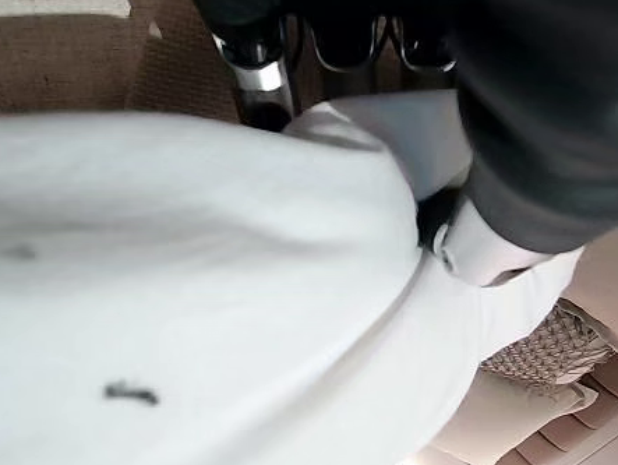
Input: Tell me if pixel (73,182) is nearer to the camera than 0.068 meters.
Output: No.
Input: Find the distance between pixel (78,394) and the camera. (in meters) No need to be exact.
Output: About 0.10 meters from the camera.
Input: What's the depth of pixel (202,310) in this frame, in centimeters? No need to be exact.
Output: That's 11 centimeters.
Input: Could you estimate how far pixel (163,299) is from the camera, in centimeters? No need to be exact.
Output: About 11 centimeters from the camera.
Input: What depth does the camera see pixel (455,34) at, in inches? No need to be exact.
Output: That's 3 inches.
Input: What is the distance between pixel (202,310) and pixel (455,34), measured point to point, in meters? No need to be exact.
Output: Somewhere around 0.08 meters.
